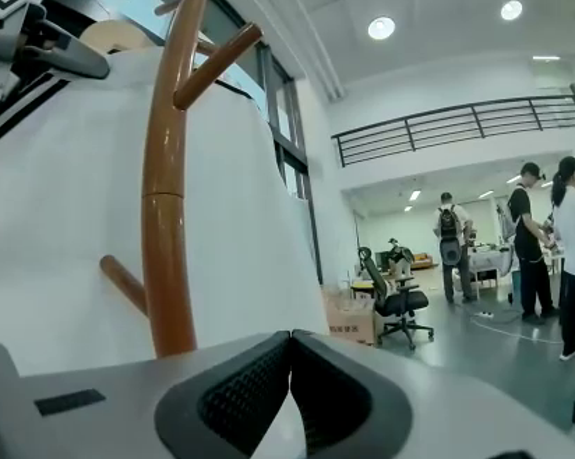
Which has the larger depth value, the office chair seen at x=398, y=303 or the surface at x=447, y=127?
The surface at x=447, y=127 lies farther out.
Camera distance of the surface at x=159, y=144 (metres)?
0.139 metres or so.
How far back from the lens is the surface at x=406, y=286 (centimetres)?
210.1 centimetres from the camera.
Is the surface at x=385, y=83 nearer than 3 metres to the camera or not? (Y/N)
N
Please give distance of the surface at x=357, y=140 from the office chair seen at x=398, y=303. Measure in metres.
My estimate is 3.463 metres.
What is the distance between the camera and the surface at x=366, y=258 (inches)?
The surface at x=366, y=258 sits about 92.1 inches away.
